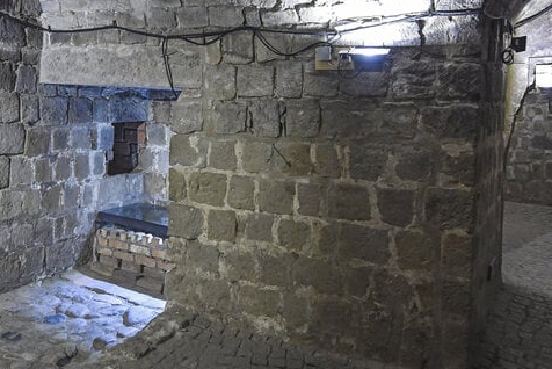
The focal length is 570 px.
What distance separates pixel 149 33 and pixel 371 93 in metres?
1.99

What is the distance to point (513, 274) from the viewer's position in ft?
20.3

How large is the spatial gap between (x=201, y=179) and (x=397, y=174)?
62.0 inches

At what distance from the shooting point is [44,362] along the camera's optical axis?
13.4 feet

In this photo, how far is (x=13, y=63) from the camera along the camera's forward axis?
5.03 meters

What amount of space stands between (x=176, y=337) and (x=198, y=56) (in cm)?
215

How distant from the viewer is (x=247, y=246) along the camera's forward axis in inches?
172

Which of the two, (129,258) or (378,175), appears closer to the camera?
(378,175)

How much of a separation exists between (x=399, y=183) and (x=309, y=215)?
2.30 feet

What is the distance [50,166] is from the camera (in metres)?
5.62

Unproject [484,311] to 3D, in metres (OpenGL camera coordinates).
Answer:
(1.55, -0.94, -4.34)

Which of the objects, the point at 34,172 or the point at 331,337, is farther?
the point at 34,172

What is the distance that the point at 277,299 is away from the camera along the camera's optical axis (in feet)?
14.1

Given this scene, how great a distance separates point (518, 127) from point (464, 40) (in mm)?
7503

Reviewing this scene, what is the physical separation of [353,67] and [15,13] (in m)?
3.13

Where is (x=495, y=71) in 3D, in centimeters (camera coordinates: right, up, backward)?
(156, 81, -408)

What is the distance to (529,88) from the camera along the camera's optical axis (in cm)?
852

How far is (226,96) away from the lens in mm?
4321

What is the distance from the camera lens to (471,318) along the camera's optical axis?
375 centimetres

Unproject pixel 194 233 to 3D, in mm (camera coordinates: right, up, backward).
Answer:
(-662, -393, -4587)
